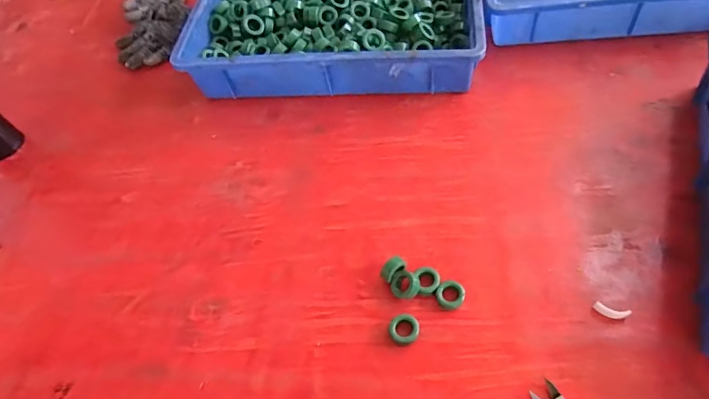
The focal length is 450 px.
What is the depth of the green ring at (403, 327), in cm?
46.6
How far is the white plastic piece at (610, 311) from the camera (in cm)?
46.7
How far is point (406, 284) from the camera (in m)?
0.482
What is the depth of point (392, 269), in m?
0.488
